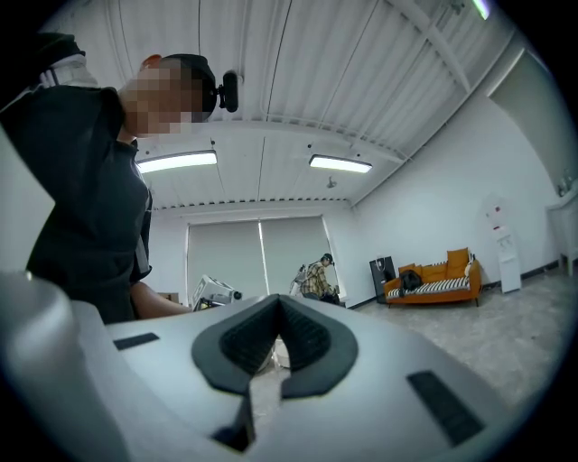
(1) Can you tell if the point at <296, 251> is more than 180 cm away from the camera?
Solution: Yes.
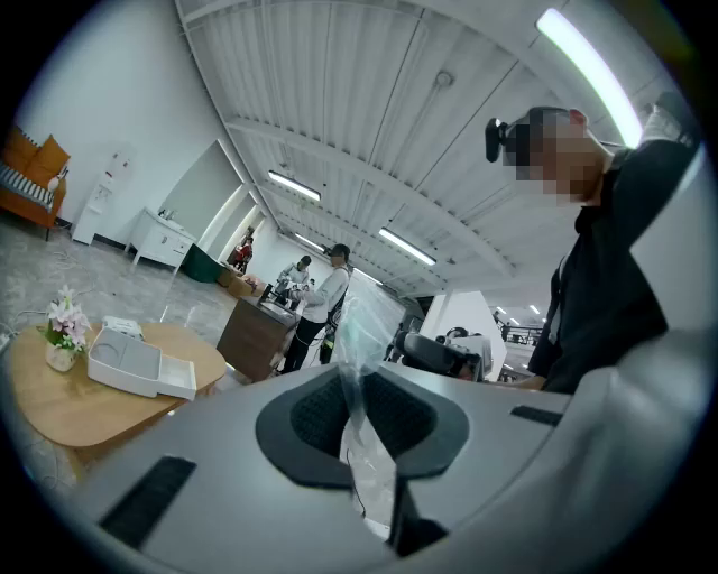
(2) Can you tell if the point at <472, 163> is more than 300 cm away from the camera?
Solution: No.
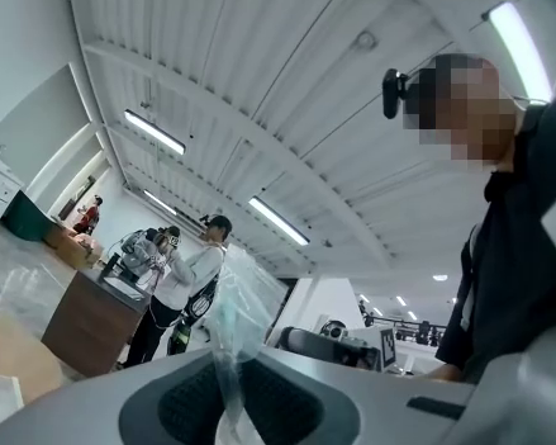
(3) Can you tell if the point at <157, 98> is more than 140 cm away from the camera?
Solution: Yes.
